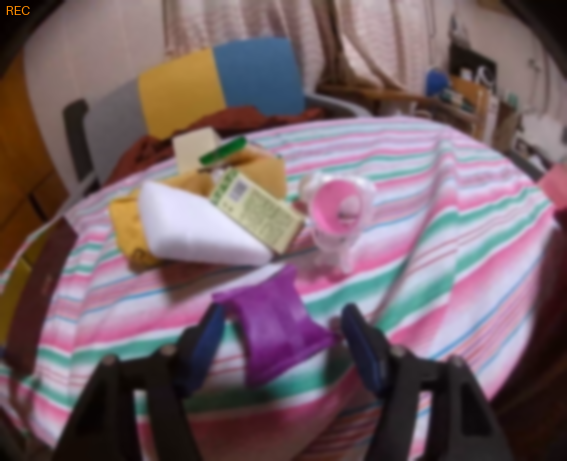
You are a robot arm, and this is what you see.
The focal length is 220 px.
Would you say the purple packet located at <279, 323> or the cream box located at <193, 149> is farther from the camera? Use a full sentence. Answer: Measured from the camera, the farther of the purple packet located at <279, 323> and the cream box located at <193, 149> is the cream box.
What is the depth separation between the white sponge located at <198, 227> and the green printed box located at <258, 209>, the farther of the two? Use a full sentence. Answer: Relative to the white sponge located at <198, 227>, the green printed box located at <258, 209> is further back by 33mm.
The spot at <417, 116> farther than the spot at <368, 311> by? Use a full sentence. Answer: The spot at <417, 116> is farther from the camera than the spot at <368, 311> by 616mm.
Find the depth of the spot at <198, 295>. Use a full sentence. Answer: The distance between the lens and the spot at <198, 295> is 156mm.
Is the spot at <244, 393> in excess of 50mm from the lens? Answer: Yes.
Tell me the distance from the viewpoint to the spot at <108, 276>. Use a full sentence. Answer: The z-distance from the camera to the spot at <108, 276> is 184mm.
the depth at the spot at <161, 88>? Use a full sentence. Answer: Along the camera's viewing axis, the spot at <161, 88> is 665mm out.
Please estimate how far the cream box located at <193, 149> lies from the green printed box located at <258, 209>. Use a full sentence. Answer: The cream box located at <193, 149> and the green printed box located at <258, 209> are 146mm apart.
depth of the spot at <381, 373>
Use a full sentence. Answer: The distance from the camera to the spot at <381, 373> comes out to 64mm.
